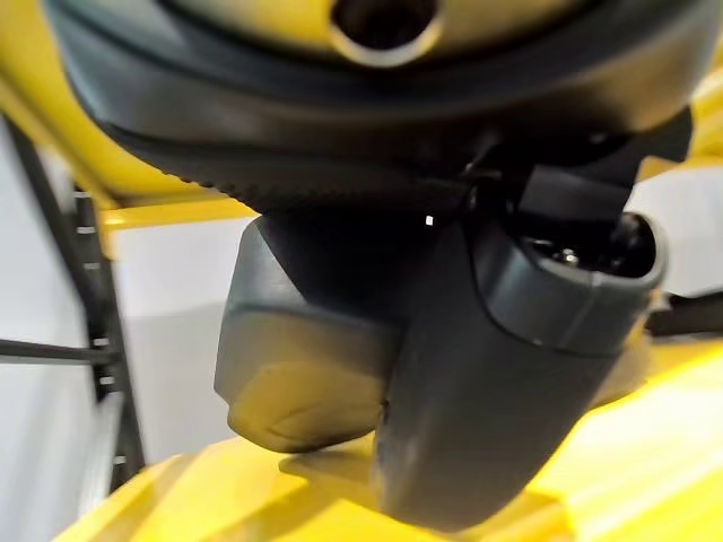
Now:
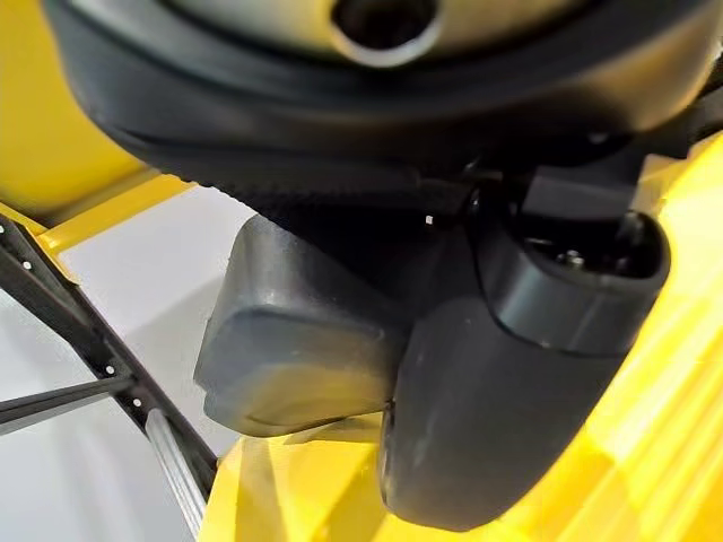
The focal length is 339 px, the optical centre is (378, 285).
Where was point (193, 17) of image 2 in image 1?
on the gripper
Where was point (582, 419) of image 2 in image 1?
on the gripper
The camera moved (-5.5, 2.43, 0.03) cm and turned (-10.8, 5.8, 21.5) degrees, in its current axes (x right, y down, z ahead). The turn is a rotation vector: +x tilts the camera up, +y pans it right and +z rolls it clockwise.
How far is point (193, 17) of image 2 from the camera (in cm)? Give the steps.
Match in image 1: it moves with the camera, so can't triangulate
Estimated depth ~ 4.4 cm
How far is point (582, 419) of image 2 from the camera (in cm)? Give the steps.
Match in image 1: it moves with the camera, so can't triangulate
Estimated depth ~ 7.0 cm
